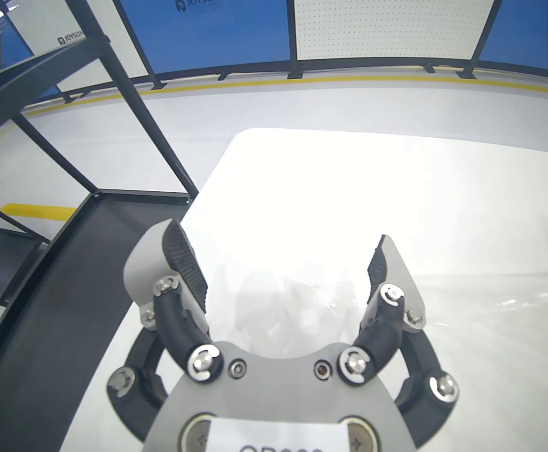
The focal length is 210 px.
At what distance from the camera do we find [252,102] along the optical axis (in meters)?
1.601

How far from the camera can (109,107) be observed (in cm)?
174.5

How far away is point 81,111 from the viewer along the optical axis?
177.9cm

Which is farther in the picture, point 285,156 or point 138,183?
point 138,183

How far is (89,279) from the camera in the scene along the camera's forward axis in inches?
18.06

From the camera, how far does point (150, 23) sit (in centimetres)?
144.9

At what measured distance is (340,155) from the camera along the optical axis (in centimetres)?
26.3

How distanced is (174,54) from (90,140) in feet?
3.235

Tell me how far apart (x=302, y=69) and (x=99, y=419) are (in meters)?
2.291

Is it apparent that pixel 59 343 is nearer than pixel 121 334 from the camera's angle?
No

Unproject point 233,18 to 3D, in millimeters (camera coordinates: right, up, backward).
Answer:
(-351, 1587, -1465)

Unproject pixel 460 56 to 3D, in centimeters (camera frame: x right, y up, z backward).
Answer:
(150.1, 141.6, -150.5)

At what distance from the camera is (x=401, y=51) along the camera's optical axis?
5.158 ft

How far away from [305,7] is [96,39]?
186.8 centimetres

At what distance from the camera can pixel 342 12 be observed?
4.684 feet

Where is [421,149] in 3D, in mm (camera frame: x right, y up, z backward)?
(178, 96, -251)

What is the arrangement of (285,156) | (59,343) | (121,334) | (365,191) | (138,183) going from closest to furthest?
(121,334)
(365,191)
(285,156)
(59,343)
(138,183)

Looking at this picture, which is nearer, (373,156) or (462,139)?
(373,156)

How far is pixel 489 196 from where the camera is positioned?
0.679 ft

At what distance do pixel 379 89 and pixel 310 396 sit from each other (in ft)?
6.606

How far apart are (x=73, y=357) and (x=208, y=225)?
0.441m

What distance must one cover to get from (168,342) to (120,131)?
1.993 meters

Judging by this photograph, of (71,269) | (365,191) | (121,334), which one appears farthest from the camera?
(71,269)
